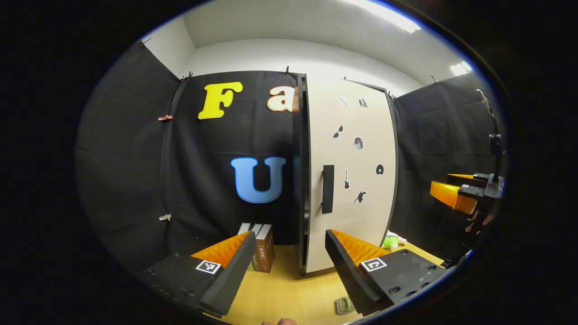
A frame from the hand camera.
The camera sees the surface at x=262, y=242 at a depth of 49 cm.
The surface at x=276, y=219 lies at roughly 85 cm from the camera.
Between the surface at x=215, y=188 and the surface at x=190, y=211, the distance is 25 cm.
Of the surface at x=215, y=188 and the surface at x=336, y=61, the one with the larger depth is the surface at x=336, y=61.
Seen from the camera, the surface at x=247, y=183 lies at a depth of 81 cm.
